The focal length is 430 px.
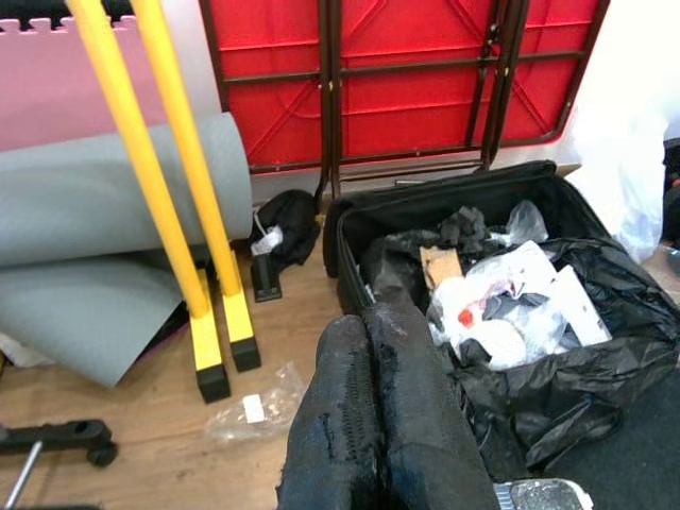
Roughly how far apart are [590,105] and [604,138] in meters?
0.105

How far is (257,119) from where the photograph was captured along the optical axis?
957mm

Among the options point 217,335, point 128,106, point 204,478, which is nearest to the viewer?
point 128,106

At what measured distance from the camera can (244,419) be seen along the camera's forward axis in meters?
0.751

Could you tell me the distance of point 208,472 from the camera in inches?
28.43

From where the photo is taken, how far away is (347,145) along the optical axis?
3.401 ft

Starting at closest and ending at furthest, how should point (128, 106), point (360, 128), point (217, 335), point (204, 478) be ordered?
point (128, 106) → point (204, 478) → point (217, 335) → point (360, 128)

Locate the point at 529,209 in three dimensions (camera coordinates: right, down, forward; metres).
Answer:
(0.370, -0.091, 0.882)

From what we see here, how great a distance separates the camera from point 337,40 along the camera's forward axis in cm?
83.2

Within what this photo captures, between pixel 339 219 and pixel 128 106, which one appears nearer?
pixel 128 106

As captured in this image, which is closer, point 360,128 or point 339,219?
point 339,219

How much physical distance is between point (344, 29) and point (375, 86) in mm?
139

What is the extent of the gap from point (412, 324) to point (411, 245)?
0.757 metres

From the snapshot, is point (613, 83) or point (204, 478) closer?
point (204, 478)

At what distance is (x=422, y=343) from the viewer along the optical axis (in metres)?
0.077

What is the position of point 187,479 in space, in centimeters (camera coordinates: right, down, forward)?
(-27.0, 37.8, 71.4)

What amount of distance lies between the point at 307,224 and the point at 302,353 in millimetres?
353

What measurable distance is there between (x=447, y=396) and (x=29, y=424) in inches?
38.80

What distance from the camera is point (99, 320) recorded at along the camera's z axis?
0.773 m

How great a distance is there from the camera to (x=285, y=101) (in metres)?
0.945

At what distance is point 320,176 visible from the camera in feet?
3.723

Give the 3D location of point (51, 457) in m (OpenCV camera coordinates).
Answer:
(-0.516, 0.352, 0.738)

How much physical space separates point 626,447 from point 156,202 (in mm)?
893
